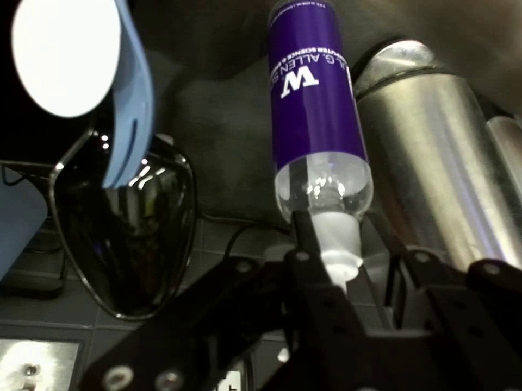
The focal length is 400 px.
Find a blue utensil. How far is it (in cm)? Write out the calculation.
Pixel: (131, 125)
Endpoints: (126, 184), (136, 30)
Span in the image = sqrt((136 - 126)^2 + (184 - 30)^2) = 154 px
Physical span: about 5.2 cm
Distance = focal length * physical span / span in the image = 400 * 5.2 / 154 = 13.5 cm
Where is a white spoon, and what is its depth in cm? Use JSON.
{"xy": [65, 54], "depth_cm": 12.9}
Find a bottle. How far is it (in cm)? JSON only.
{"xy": [321, 125], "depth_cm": 18.4}
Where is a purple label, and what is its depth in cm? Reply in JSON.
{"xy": [313, 81], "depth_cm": 19.7}
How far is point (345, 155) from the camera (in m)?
0.177
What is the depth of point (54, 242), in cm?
39.0
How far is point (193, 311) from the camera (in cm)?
9.8
